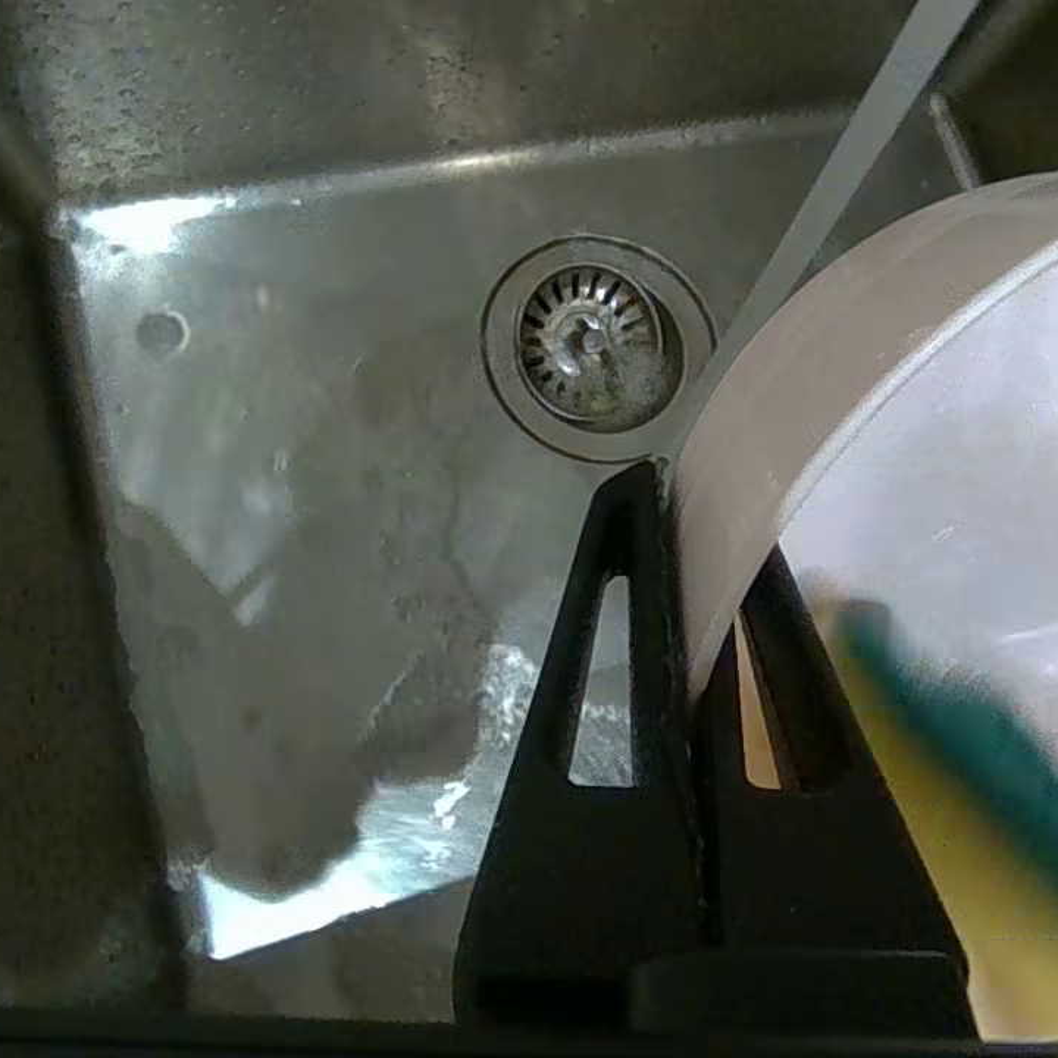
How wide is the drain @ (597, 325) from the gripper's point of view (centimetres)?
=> 9.9 centimetres
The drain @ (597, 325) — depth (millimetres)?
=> 459 millimetres
